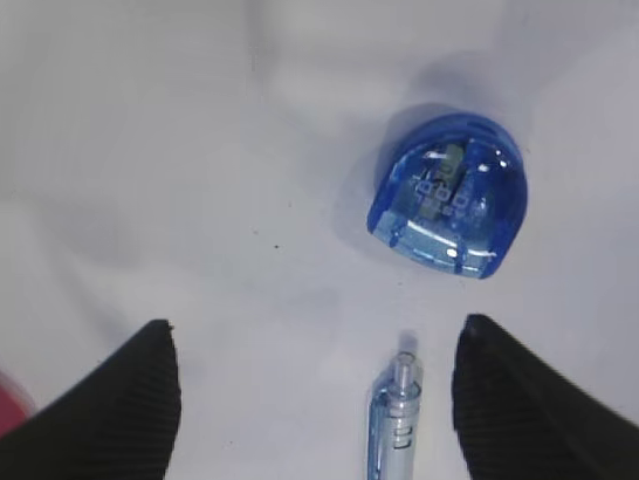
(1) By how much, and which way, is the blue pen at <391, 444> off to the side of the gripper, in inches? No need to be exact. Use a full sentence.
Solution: The lateral shift required before the jaws line up with the blue pen at <391, 444> is 1in to the right.
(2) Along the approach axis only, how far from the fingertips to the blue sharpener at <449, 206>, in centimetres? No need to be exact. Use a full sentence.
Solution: Ignoring sideways offset, the blue sharpener at <449, 206> is ahead of the fingertips along the gripper's axis by 3cm.
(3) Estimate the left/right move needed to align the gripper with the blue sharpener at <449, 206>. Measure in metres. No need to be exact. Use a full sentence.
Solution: I need to move sideways to line up with the blue sharpener at <449, 206>, and the move is 0.04m to the right.
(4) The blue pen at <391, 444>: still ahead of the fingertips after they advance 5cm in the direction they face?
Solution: no
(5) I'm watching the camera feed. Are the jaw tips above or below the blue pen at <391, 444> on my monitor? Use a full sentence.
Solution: The jaw tips appear above the blue pen at <391, 444> in the camera image.
